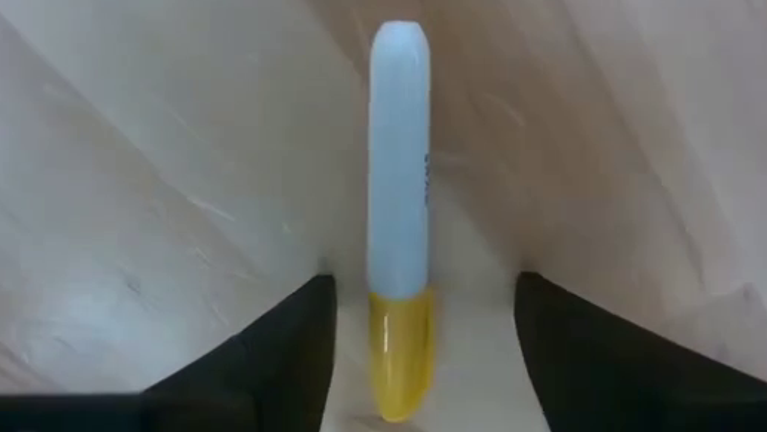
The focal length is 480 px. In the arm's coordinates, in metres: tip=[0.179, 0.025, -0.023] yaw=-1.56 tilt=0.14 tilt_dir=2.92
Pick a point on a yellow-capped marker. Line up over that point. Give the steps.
Yellow-capped marker: at (398, 178)
Going straight down, the gripper lands at: (424, 288)
Gap right in the image ~ -0.007 m
Gap up in the image ~ 0.032 m
Image right, in the arm's axes = (cos(yaw), sin(yaw)) = (cos(-1.56), sin(-1.56)) = (0.011, -1.000)
Image up, in the arm's axes = (-sin(yaw), cos(yaw)) = (1.000, 0.011)
Move = gap right * image right + gap up * image up = -0.007 * (0.011, -1.000) + 0.032 * (1.000, 0.011) = (0.032, 0.007) m
Goal = tip + move = (0.179, 0.025) + (0.032, 0.007) = (0.211, 0.032) m
Length of the move = sqrt(0.032**2 + 0.007**2) = 0.033 m
Lined up before the move (within 0.02 m)? 0.033 >= 0.02, so no
